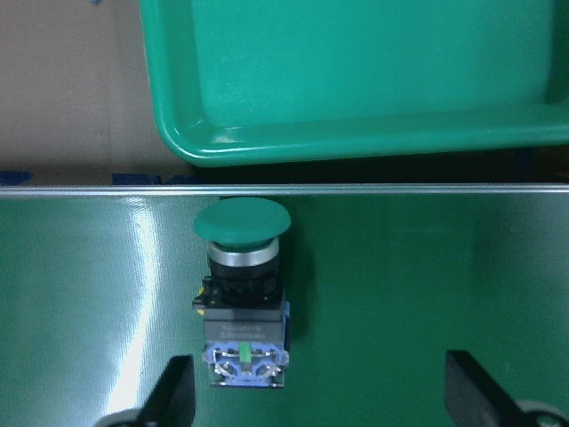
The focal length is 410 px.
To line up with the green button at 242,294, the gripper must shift left.
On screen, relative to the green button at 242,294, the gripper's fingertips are lower.
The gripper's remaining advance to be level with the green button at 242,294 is 10 mm.
